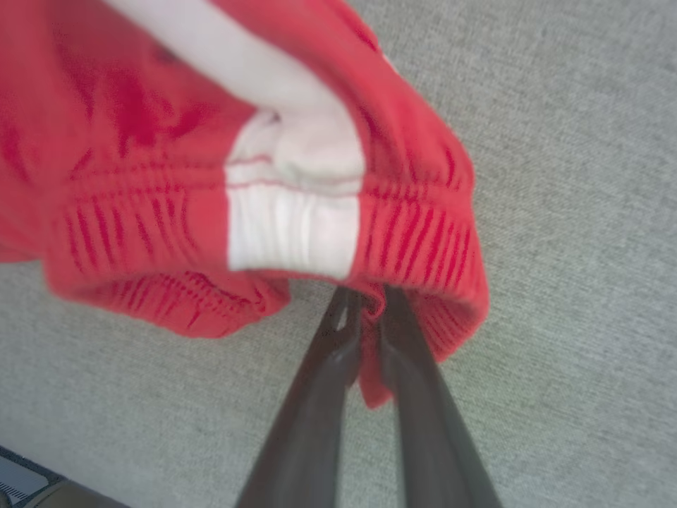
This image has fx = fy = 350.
Range to point (231, 435)?
Answer:
Estimated at 4.9 inches.
Tell me how far into the scene point (499, 478) sits, measured from the camera.
Answer:
Approximately 4.3 inches.
What is the Euclidean distance between point (539, 101) and point (559, 125)?
Answer:
It's about 0.4 inches.
From point (499, 478), how far is point (491, 410)?
Answer:
Straight line: 1.0 inches.
Along the viewing direction, how far away is point (491, 410)?
Answer:
Estimated at 4.2 inches.
For point (539, 101) and point (165, 365), which is farther from the camera?
Answer:
My answer is point (165, 365).
